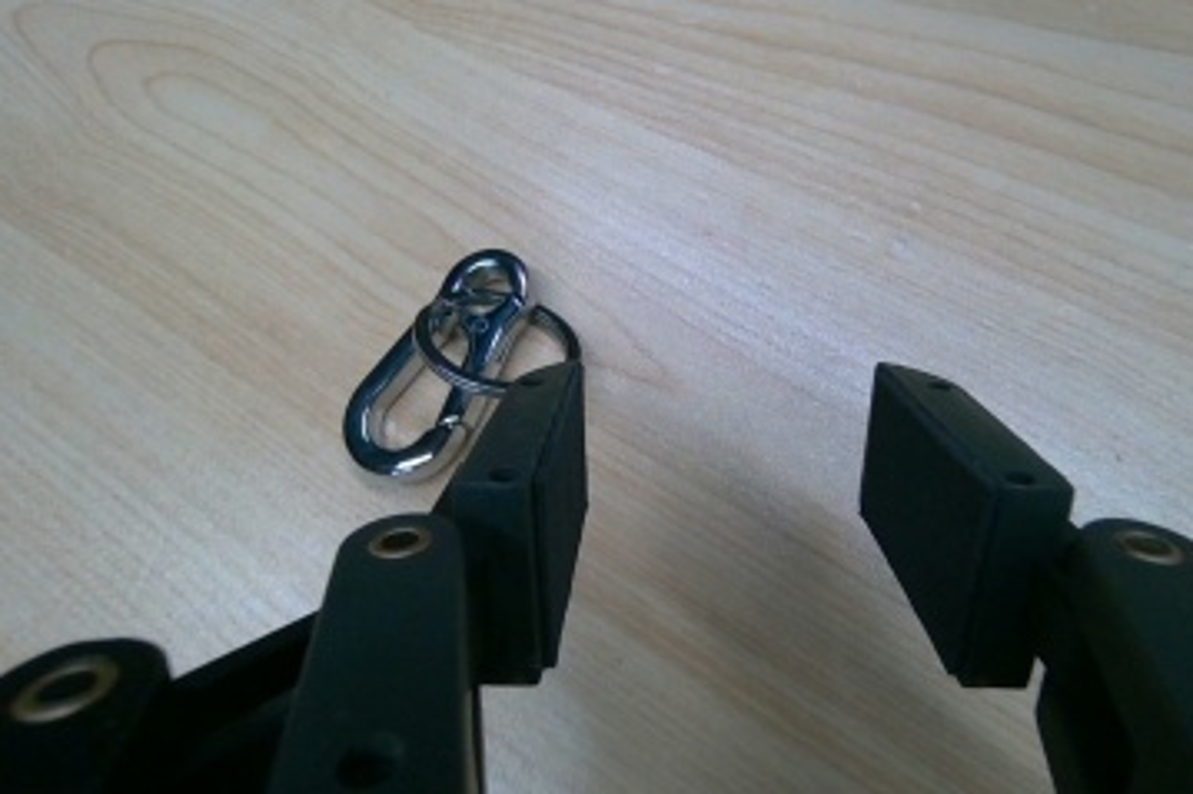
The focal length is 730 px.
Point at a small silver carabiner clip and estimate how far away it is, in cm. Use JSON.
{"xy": [483, 307], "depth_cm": 14.0}
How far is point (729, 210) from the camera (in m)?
0.15
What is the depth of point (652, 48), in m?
0.17
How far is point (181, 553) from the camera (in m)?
0.13
